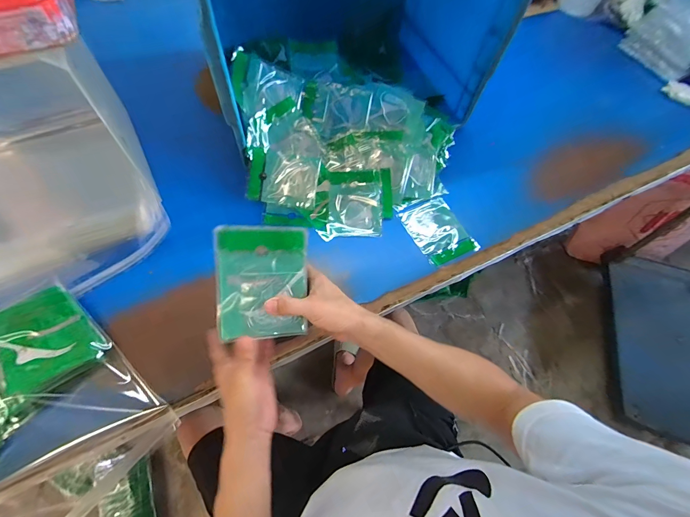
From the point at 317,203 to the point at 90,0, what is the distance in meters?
0.944

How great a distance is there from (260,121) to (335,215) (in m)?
0.223

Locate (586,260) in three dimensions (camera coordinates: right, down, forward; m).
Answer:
(1.104, 0.011, 1.421)

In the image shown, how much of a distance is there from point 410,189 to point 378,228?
0.116 metres

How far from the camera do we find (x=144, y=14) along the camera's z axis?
0.877 m

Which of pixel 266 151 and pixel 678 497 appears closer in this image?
pixel 678 497

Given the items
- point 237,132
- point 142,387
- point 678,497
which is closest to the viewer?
point 678,497

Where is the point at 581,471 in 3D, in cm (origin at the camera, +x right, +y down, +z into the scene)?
(20.9, 18.8, 27.5)

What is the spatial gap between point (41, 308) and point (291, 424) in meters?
0.771

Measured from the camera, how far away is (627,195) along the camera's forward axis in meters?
0.700

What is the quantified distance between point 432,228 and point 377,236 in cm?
11.5

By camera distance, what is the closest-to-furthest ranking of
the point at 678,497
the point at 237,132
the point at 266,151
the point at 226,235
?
the point at 678,497
the point at 226,235
the point at 237,132
the point at 266,151

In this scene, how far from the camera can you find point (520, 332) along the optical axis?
1295 mm

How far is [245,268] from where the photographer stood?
385 millimetres

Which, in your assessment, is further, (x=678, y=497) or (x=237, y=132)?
(x=237, y=132)

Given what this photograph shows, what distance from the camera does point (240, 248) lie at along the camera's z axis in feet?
1.226

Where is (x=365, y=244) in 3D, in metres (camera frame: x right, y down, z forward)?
(0.039, -0.027, 0.596)

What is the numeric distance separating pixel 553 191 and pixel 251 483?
4.346 feet

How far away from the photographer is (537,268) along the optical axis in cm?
142.3

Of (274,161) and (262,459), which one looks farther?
(274,161)

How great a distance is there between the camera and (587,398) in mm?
1206

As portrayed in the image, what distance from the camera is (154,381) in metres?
0.454

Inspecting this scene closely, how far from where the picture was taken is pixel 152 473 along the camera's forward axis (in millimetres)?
994
